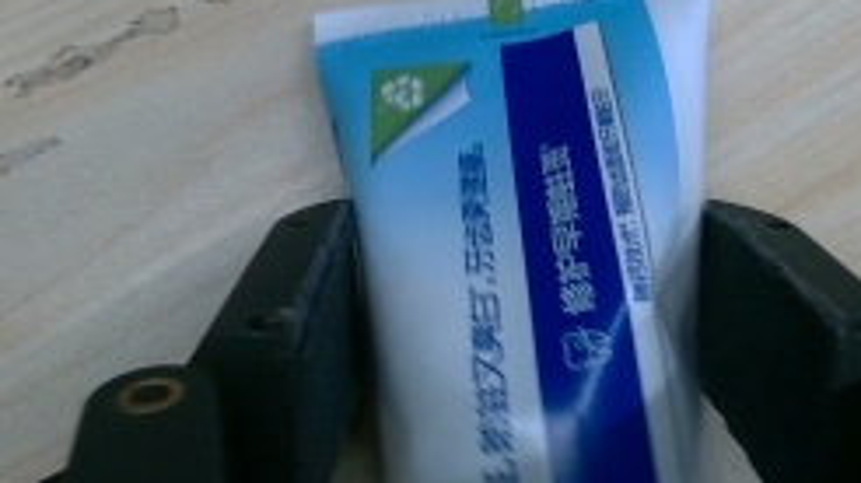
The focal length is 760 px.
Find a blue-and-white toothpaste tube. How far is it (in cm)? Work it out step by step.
Pixel: (516, 96)
Edges: (373, 311), (691, 292)
Apparent size = √((691 − 373)² + (311 − 292)²) = 319 px
Physical size ≈ 3.7 cm
Depth = focal length × physical size ÷ apparent size = 760 × 3.7 ÷ 319 = 8.8 cm
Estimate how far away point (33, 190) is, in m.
0.116
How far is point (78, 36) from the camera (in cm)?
12.3
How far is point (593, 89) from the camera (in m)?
0.090
